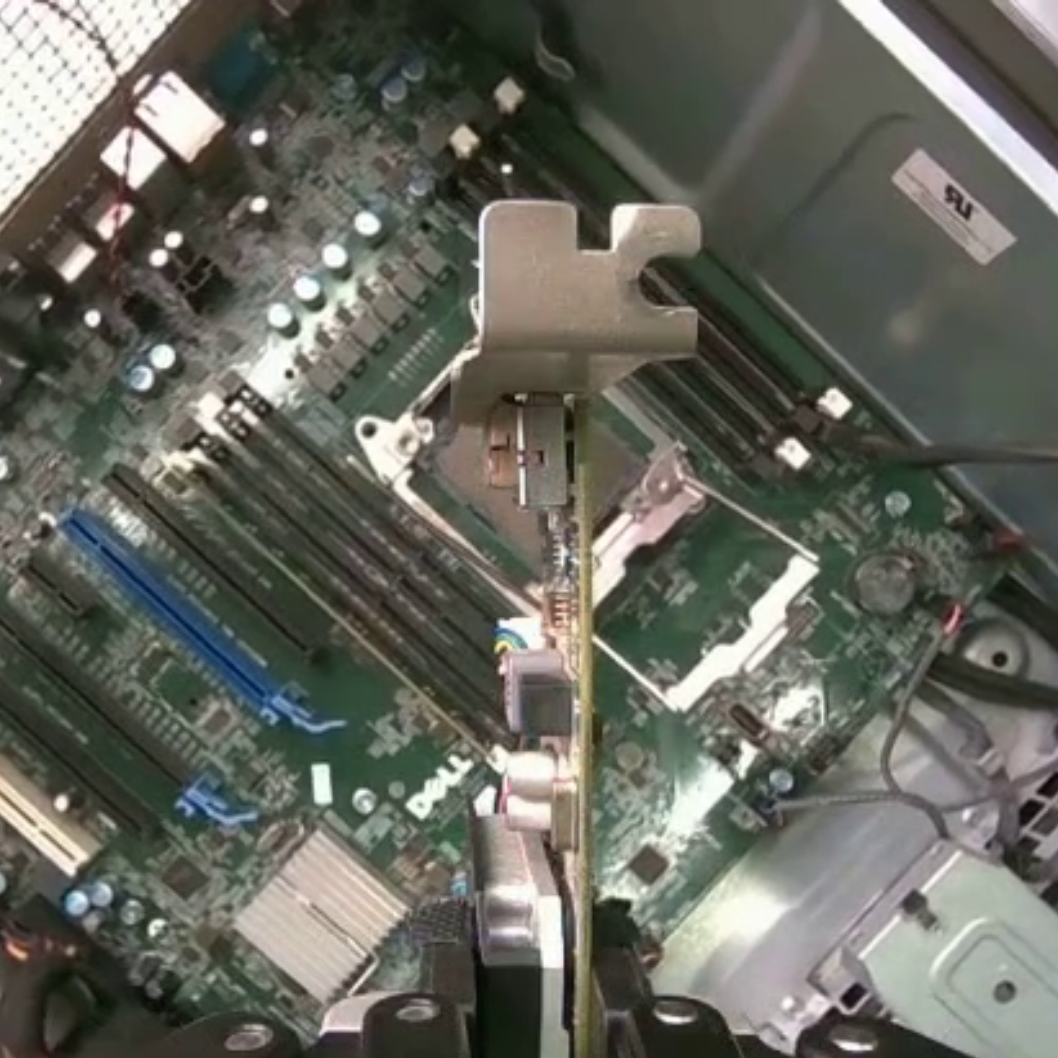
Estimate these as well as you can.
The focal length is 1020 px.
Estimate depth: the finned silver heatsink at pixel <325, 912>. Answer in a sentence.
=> The finned silver heatsink at pixel <325, 912> has a depth from the camera of 33.6 cm.
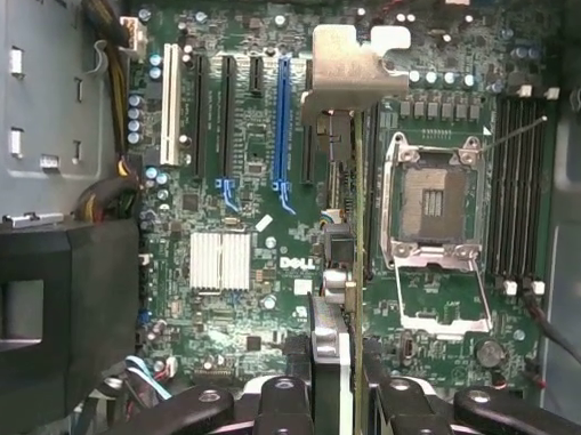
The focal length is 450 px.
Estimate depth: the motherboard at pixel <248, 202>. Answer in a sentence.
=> The motherboard at pixel <248, 202> has a depth from the camera of 33.8 cm.
